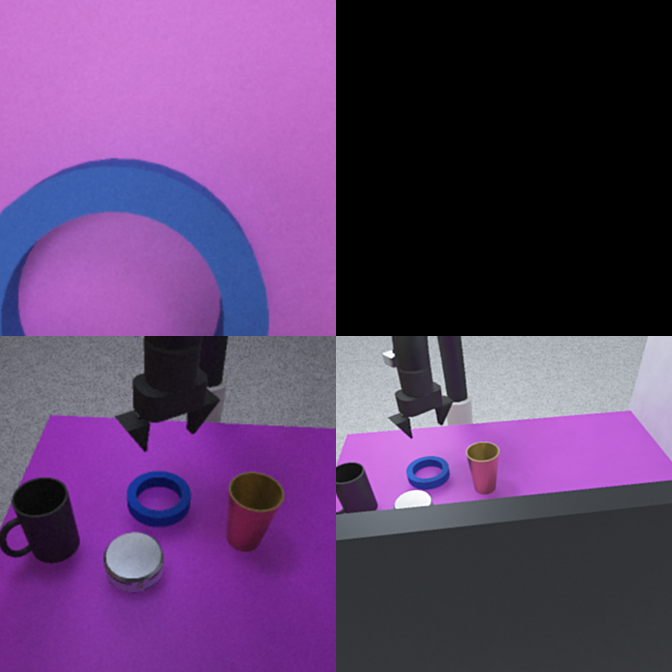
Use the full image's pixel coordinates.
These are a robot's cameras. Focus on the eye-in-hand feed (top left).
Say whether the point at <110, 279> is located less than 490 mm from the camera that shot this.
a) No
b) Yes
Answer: b)
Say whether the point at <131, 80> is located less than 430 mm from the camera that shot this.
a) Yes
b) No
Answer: a)
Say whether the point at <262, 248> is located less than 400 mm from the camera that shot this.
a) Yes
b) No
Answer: a)
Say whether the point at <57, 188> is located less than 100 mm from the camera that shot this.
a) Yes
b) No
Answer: b)
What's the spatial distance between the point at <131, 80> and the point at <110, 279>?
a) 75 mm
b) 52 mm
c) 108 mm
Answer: a)
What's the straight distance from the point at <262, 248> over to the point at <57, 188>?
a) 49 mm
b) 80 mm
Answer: b)
